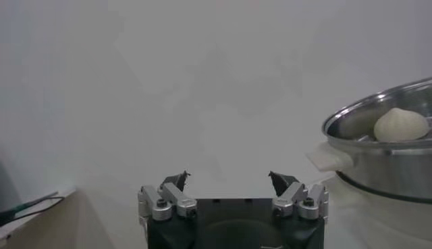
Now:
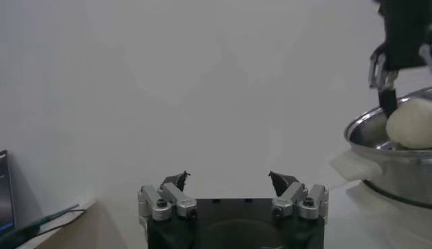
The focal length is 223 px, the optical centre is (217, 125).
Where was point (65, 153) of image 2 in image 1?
[46, 140]
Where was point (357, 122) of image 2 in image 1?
[336, 117]
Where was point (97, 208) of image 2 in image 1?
[77, 196]
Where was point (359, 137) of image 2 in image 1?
[337, 130]
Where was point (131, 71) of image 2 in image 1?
[116, 58]
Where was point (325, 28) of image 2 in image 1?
[312, 23]
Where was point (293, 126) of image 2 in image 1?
[277, 120]
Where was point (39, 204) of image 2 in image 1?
[17, 192]
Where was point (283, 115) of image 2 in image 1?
[267, 108]
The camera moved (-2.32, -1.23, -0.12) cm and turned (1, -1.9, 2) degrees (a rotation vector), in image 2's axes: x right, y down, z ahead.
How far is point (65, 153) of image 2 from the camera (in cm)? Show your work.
Same point in image 1: (46, 140)
Lens distortion: small
With the camera's turn undone = (46, 140) rotated by (-1, 1.9, -2) degrees = (58, 149)
Disparity in x = 58 - 65 = -7 px, too small to triangulate
Estimated depth ~ 67.4 cm
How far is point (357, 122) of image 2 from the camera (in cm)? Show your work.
Same point in image 1: (336, 117)
Lens distortion: small
With the camera's turn undone = (336, 117) rotated by (-1, 1.9, -2) degrees = (345, 116)
Disparity in x = 345 - 357 = -12 px
Pixels from centre = 345 - 217 = 128 px
Depth = (focal length * move right - pixels from centre * move ahead) / disparity = (223 * (-2.32) - 128 * (-0.12)) / (-12) = (-517.36 - (-15.36)) / (-12) = -502 / (-12) = 41.8 cm
